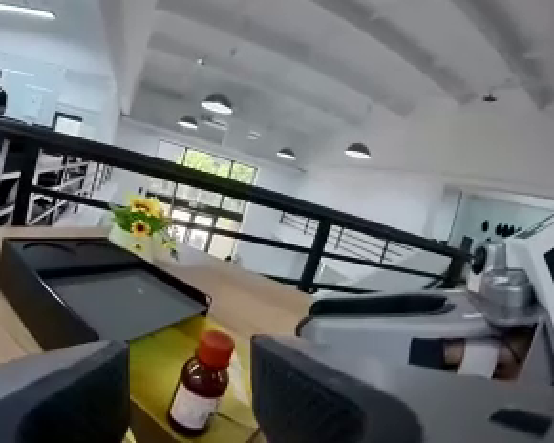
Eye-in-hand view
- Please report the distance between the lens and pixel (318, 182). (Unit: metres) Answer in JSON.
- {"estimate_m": 6.26}
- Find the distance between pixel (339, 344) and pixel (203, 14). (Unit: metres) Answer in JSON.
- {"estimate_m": 4.72}
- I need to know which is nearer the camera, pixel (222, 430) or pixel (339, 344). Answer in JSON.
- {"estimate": "pixel (339, 344)"}
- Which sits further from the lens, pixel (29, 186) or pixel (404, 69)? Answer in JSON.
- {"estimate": "pixel (404, 69)"}
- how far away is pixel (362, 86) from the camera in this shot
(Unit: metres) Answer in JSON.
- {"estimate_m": 4.87}
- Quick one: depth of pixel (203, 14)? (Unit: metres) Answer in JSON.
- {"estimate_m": 3.56}
